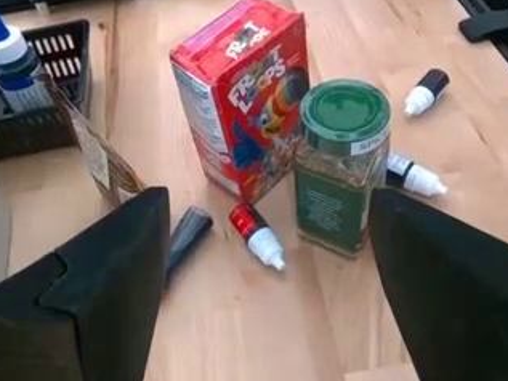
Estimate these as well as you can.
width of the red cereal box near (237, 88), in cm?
Close to 8.2 cm.
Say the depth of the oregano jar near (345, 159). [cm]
Roughly 25.8 cm.
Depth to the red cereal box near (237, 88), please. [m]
Roughly 0.292 m.
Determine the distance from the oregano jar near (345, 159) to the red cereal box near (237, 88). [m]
0.073 m or so.
